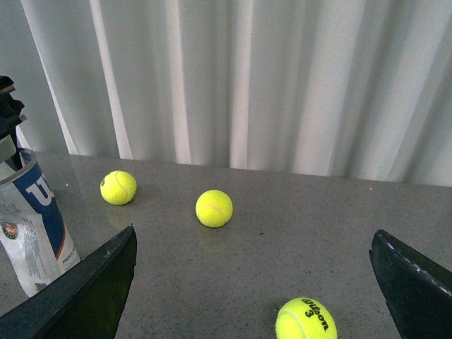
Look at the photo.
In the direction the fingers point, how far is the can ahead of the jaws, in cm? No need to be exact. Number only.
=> 15
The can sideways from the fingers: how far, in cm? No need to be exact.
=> left: 21
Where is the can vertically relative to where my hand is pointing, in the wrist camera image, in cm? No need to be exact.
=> down: 14
